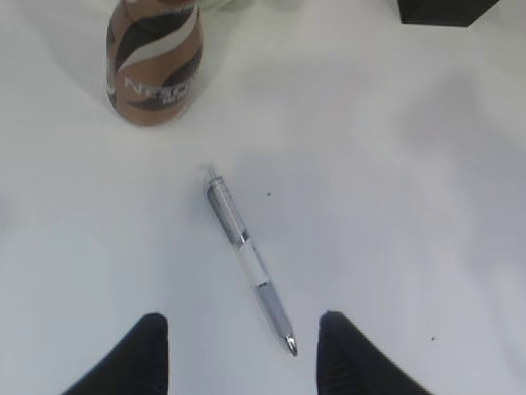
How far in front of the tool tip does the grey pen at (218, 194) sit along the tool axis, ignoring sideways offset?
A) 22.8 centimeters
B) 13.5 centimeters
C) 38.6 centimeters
A

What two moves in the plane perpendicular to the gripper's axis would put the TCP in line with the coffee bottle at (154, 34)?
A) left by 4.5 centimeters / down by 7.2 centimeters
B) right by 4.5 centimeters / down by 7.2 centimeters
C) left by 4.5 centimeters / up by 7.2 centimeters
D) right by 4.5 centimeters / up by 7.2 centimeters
C

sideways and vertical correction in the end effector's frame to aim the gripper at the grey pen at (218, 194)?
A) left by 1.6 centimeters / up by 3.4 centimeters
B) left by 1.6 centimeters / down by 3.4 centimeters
B

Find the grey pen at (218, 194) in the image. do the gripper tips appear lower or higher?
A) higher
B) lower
B

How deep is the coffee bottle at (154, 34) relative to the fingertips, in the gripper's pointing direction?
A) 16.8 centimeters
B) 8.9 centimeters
A

